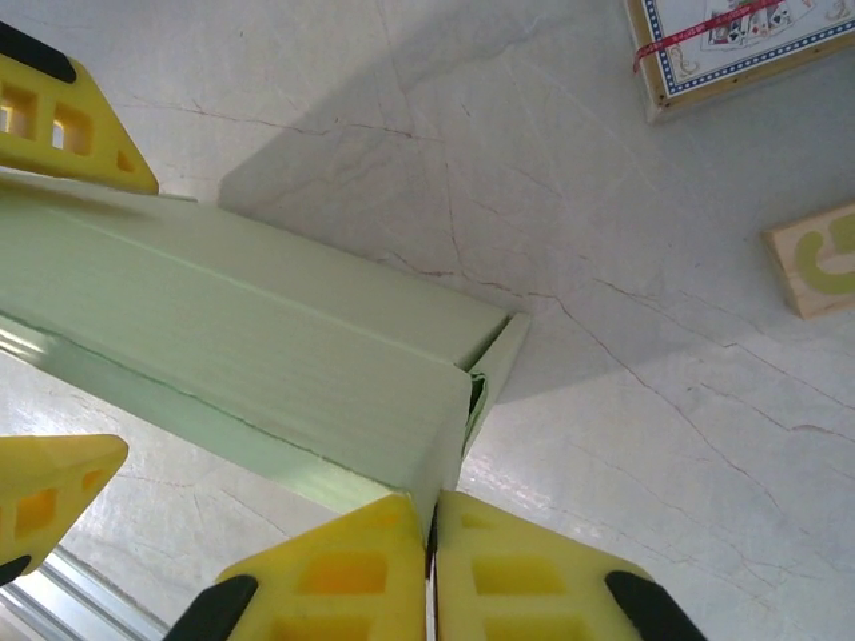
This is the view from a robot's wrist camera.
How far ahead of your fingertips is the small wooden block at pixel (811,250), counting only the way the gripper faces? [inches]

3.2 inches

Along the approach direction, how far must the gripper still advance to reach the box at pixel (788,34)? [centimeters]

9.8 centimeters

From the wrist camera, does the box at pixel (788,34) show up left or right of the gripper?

Right

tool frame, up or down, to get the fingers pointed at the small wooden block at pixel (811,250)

Up

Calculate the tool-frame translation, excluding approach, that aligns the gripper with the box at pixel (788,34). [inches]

Right 3.9 inches / up 3.2 inches

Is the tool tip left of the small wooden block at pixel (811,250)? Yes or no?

Yes

